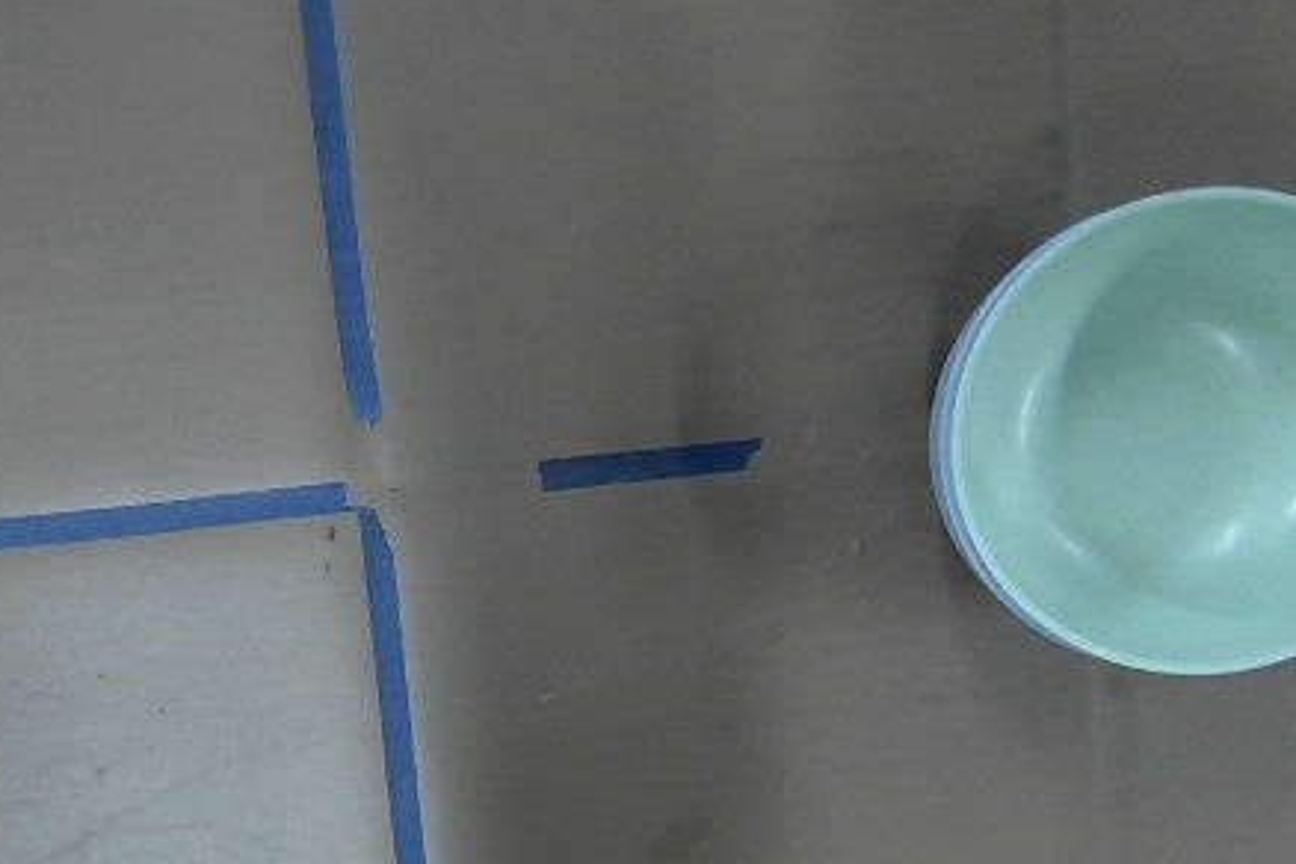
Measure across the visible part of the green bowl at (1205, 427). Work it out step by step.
Real size ≈ 13.7 cm
Edge pixels: (1176, 193), (1176, 676)
Size in pixels = 676 − 193 = 483 px
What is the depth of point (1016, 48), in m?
0.438
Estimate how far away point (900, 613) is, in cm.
46.2
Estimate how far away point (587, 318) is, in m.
0.447
